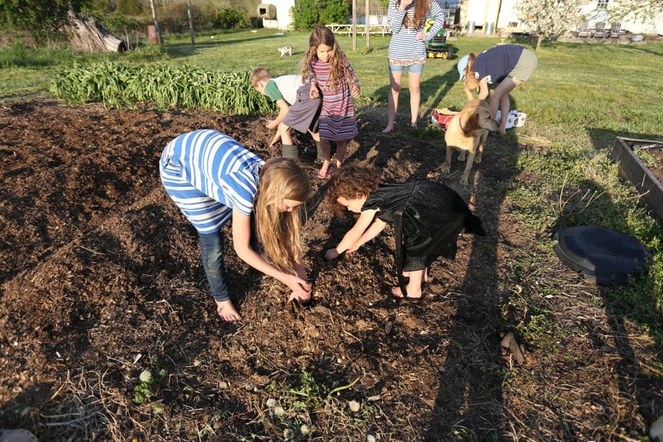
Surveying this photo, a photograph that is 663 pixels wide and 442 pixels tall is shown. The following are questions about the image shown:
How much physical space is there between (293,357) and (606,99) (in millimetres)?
8905

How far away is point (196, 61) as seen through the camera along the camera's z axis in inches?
483

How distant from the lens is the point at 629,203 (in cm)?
385

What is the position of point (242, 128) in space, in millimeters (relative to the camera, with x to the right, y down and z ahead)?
(-1270, -1326, 5305)

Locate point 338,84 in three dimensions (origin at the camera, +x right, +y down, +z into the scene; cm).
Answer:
(7, -142, 386)

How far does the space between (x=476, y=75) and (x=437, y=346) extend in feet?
14.7

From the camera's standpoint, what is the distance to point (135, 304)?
2.58 meters

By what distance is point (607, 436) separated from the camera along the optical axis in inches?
75.5

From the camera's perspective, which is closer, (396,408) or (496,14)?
(396,408)

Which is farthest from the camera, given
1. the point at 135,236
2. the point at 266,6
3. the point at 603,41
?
the point at 266,6

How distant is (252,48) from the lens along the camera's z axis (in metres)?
16.1

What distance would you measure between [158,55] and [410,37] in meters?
10.9

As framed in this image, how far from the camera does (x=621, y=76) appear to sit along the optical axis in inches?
408

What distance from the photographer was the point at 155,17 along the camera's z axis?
653 inches

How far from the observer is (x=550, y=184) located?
4.32m

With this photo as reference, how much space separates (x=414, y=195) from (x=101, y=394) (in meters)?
2.12

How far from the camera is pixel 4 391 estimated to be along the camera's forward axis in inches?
79.8

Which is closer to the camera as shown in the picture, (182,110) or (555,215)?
(555,215)

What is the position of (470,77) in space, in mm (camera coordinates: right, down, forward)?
(2001, -2068, 5363)

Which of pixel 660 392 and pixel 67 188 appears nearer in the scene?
pixel 660 392

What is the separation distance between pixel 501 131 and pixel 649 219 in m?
2.70

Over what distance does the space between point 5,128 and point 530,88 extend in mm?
9776

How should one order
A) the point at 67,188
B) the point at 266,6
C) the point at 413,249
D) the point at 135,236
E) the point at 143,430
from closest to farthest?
the point at 143,430 < the point at 413,249 < the point at 135,236 < the point at 67,188 < the point at 266,6
